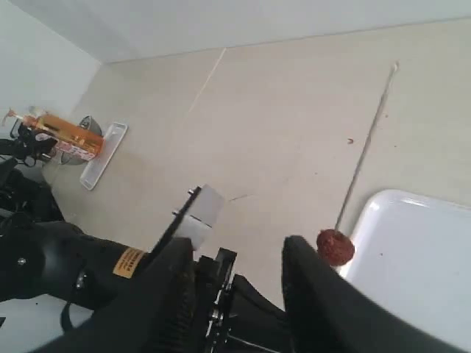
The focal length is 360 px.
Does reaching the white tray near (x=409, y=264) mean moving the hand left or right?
Right.

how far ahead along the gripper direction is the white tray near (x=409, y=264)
8.9 in.

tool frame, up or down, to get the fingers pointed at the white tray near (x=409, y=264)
Down.

